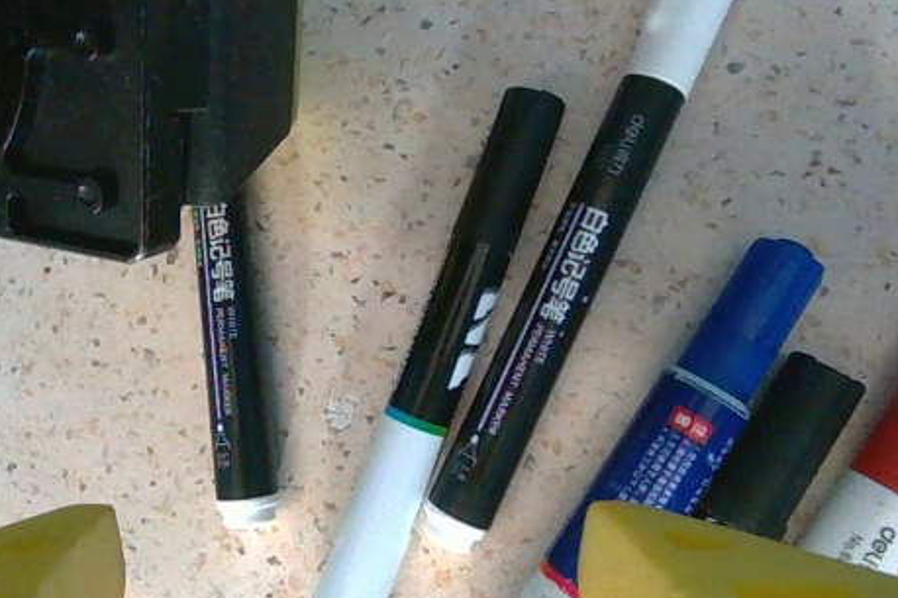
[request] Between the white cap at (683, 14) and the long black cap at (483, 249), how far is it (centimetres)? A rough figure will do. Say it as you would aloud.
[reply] seven centimetres
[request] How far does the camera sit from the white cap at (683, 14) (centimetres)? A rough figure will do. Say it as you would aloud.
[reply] seventeen centimetres
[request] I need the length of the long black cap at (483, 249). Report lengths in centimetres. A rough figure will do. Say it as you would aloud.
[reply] eight centimetres
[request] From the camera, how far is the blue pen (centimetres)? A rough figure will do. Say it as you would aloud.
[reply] fifteen centimetres
